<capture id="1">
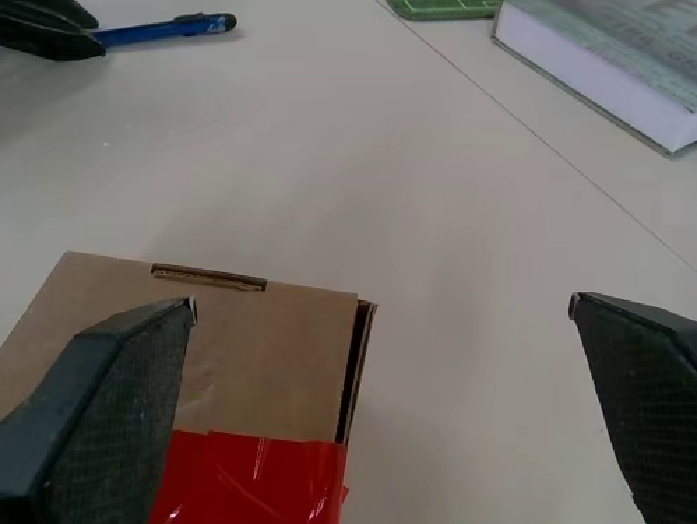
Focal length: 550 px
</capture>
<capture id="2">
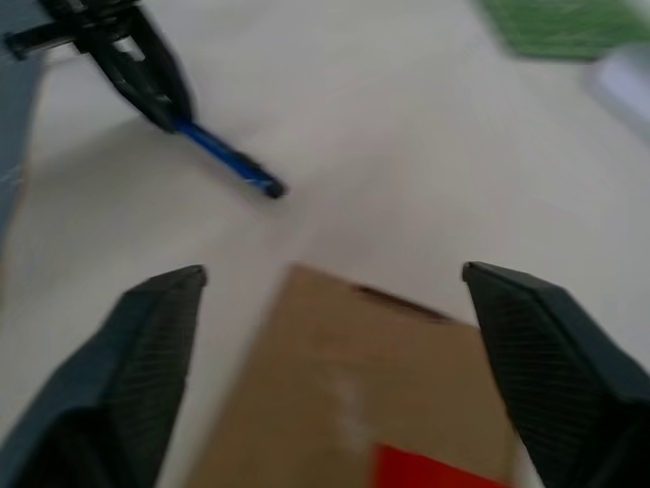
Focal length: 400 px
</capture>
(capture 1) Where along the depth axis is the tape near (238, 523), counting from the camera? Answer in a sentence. Looking through the camera, the tape near (238, 523) is about 0.119 metres away.
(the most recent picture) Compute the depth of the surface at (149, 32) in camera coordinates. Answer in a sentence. The camera sees the surface at (149, 32) at a depth of 0.223 metres.
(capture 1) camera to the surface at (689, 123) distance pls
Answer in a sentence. The surface at (689, 123) appears at a camera distance of 0.313 metres.
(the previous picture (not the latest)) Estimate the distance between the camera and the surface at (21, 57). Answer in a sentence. The surface at (21, 57) has a depth from the camera of 0.345 metres.
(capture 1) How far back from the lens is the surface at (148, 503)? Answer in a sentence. The estimated depth of the surface at (148, 503) from the camera is 0.080 metres.
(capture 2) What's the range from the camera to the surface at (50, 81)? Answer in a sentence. The camera sees the surface at (50, 81) at a depth of 0.275 metres.
